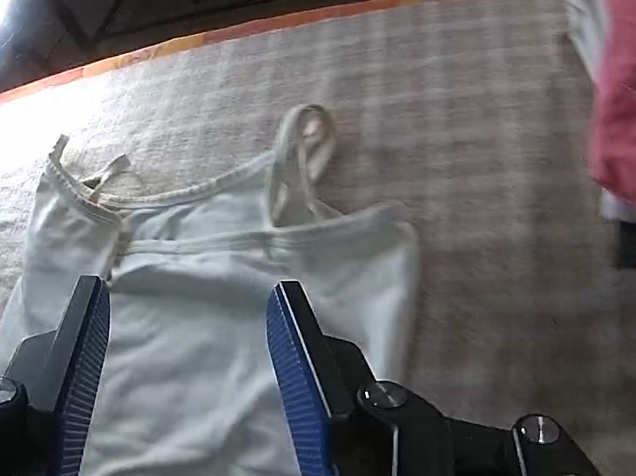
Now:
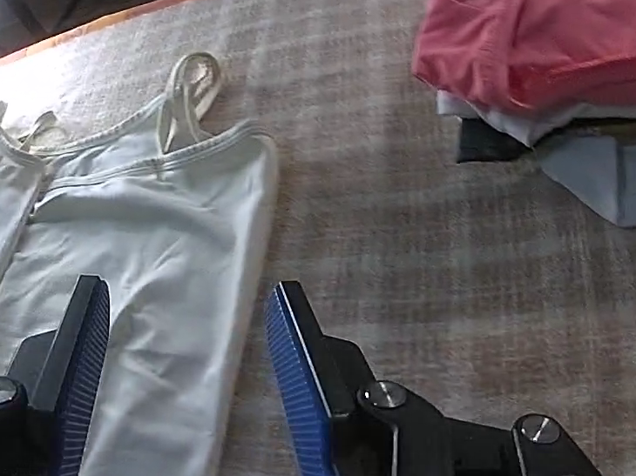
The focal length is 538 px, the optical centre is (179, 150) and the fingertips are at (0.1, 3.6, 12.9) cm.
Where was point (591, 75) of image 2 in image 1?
out of view
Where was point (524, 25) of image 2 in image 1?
out of view
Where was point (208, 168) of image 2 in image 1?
[332, 251]
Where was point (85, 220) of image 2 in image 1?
[177, 298]
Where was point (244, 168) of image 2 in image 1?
[378, 256]
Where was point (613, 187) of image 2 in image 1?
out of view
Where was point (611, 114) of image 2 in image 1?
out of view
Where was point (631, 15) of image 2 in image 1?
out of view
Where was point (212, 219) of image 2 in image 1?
[337, 313]
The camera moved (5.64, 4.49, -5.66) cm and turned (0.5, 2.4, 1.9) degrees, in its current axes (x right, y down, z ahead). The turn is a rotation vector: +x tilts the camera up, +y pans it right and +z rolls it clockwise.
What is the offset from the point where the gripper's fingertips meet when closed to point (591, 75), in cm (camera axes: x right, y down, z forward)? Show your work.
Same point in image 1: out of view, so can't triangulate
Estimated depth: about 19.5 cm
Right of the camera: about 19.2 cm
Down from the camera: about -3.5 cm
From the fingertips = (right, down, depth) - fingertips = (19.2, -3.5, 19.5) - (0.1, 3.6, 12.9) = (19.1, -7.1, 6.6) cm
Between the fingers? no
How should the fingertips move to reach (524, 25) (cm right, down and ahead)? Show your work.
Same point in image 1: out of view, so can't triangulate
Estimated depth: about 22.0 cm
Right of the camera: about 17.0 cm
Down from the camera: about -6.1 cm
From the fingertips = (right, down, depth) - fingertips = (17.0, -6.1, 22.0) - (0.1, 3.6, 12.9) = (16.9, -9.7, 9.1) cm
Between the fingers? no
